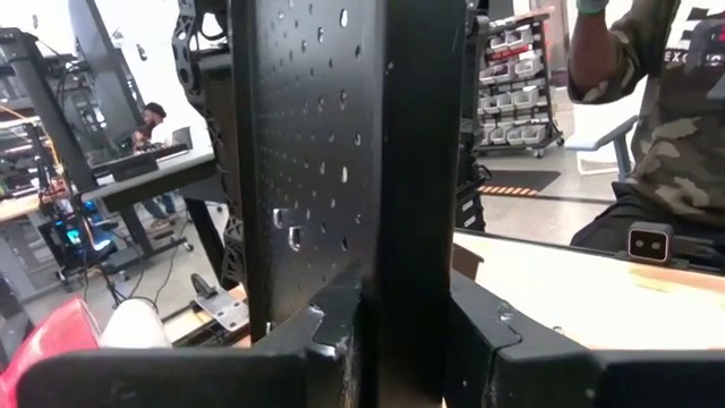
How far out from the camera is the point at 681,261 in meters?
0.459

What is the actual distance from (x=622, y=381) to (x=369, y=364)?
0.053 m

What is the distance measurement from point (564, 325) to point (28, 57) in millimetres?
1041

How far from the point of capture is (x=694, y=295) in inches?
15.73

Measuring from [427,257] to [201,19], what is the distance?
47.7cm

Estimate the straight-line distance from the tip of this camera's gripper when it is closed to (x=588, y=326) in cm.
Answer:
38.9

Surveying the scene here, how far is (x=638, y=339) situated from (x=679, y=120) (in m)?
0.402

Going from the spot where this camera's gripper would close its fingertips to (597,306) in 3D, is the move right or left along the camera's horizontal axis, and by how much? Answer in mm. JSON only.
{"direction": "right", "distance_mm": 261}

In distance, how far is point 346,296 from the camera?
0.247ft

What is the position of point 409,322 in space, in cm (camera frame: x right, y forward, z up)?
(0.9, 7.7, -2.4)

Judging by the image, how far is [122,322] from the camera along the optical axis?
293 mm

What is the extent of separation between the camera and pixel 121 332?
0.284 metres

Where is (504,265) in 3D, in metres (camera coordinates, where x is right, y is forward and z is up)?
(0.210, 0.549, -0.087)

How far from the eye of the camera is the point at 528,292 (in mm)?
477

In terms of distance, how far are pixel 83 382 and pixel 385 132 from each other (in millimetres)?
55

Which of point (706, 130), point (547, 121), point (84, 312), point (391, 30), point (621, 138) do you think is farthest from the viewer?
point (547, 121)

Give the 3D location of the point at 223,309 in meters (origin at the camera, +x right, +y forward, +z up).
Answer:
(-0.228, 0.591, -0.166)

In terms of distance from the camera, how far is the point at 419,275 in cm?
7.6

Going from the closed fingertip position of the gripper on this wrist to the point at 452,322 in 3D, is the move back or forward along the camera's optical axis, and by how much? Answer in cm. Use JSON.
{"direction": "back", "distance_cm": 3.2}

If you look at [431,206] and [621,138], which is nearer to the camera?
[431,206]

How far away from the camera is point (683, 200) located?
1.917 feet

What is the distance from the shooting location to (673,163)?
0.588m

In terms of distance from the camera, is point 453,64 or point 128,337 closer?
point 453,64

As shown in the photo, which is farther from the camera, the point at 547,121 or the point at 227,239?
the point at 547,121

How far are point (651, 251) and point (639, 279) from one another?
0.060 metres

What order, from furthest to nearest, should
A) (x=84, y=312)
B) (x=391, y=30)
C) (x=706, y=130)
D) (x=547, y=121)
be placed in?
(x=547, y=121), (x=706, y=130), (x=84, y=312), (x=391, y=30)

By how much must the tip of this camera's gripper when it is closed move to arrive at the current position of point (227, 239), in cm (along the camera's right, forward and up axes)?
(-22.6, 46.4, -3.1)
